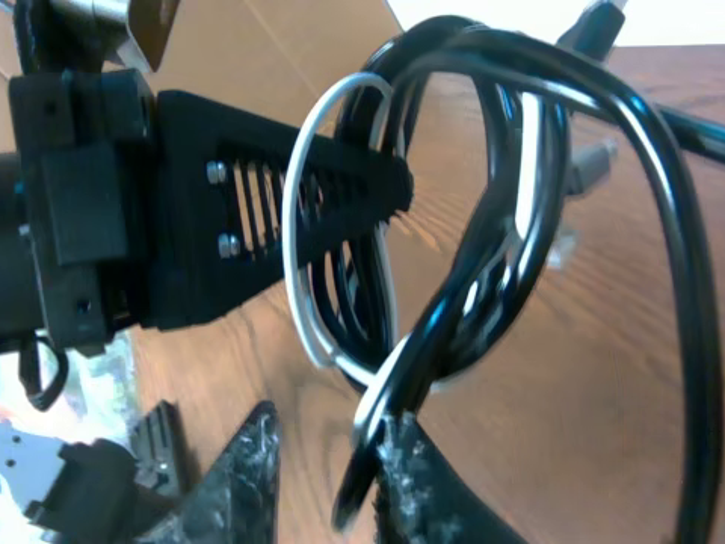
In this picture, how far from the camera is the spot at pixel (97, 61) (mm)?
About 154 millimetres.

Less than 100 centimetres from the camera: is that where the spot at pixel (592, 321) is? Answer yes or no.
Yes.

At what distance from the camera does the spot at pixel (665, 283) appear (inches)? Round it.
About 16 inches.

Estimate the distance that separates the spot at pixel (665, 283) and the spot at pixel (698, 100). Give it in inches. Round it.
About 9 inches.

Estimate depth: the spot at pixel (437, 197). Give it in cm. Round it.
About 64 centimetres.

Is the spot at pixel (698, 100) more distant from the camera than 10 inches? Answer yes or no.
Yes.

